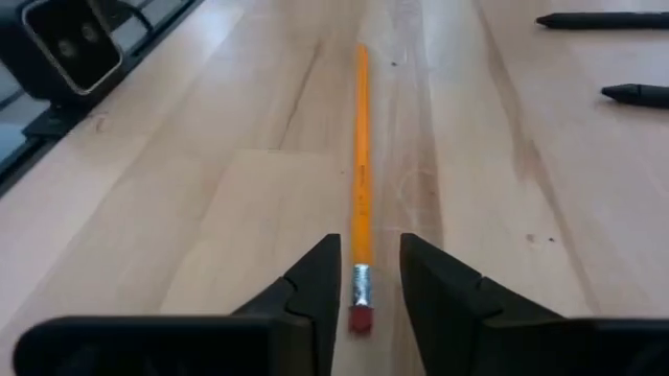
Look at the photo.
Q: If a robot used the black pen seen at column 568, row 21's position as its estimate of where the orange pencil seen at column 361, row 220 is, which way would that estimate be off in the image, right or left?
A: right
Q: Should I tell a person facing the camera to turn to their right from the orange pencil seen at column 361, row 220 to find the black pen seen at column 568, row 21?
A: no
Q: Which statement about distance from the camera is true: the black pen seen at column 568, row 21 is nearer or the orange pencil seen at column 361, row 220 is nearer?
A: the orange pencil is nearer
